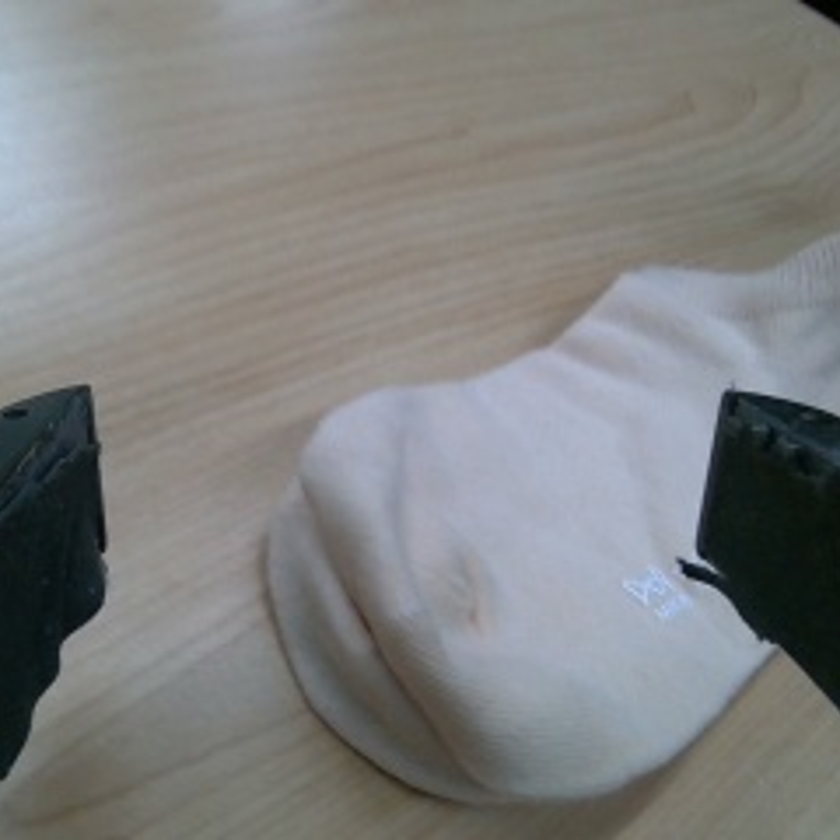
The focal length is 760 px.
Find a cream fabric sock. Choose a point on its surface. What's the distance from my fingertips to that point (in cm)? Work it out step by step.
Where the fingertips would meet: pixel (390, 470), depth ≈ 11.4 cm
Cream fabric sock: pixel (512, 656), depth ≈ 11.8 cm
Ahead = object depth − fingertip depth = 11.8 − 11.4 = 0.4 cm
Right of the fingertips ≈ 2.0 cm
Down from the fingertips ≈ 2.9 cm
Total distance = √(ahead² + right² + down²) = √(0.4² + 2.0² + 2.9²) = 3.5 cm
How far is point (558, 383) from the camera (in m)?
0.184
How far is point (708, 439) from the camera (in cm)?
17.7
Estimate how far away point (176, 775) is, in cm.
12.1
